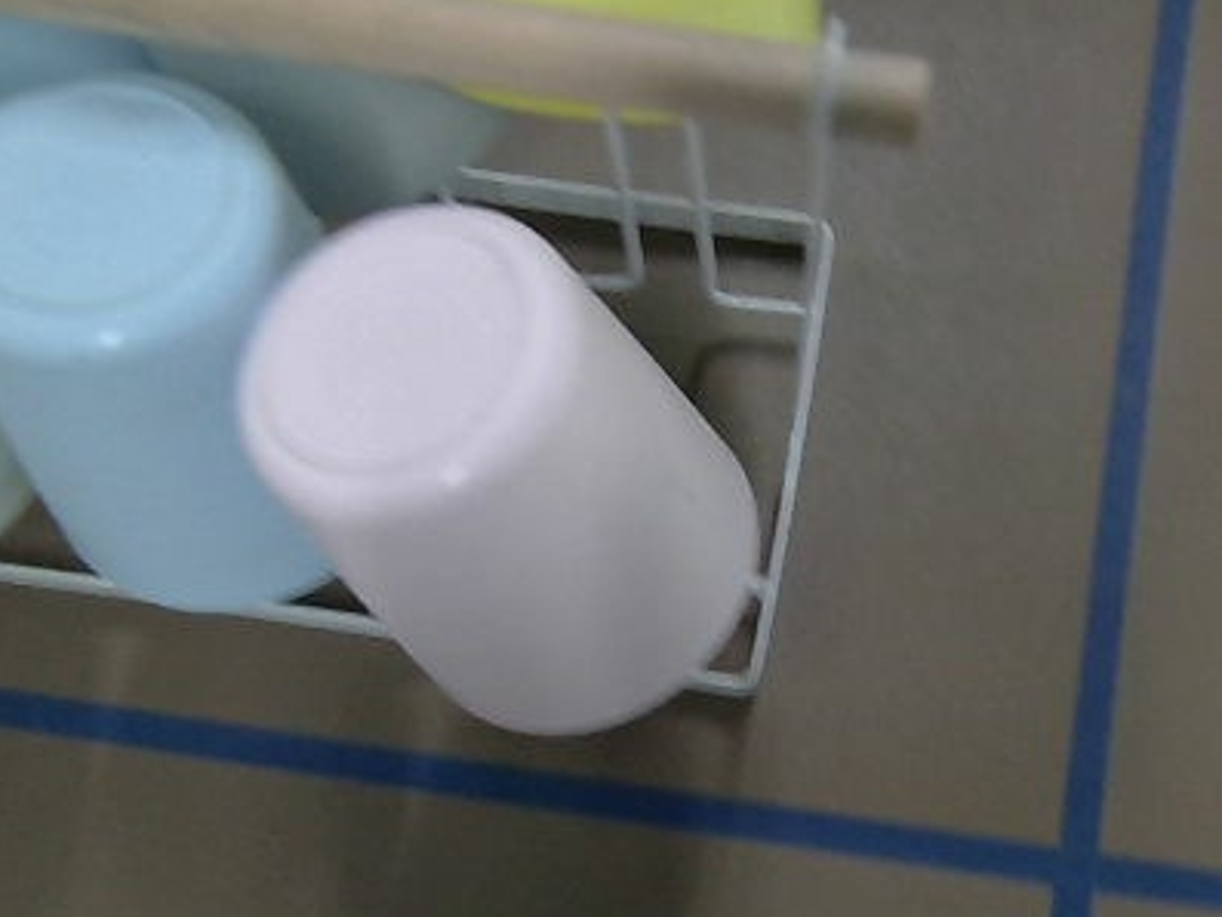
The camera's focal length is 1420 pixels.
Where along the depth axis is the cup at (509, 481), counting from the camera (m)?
0.218 m.
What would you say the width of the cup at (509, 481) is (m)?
0.062 m.
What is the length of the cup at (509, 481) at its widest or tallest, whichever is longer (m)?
0.099 m.
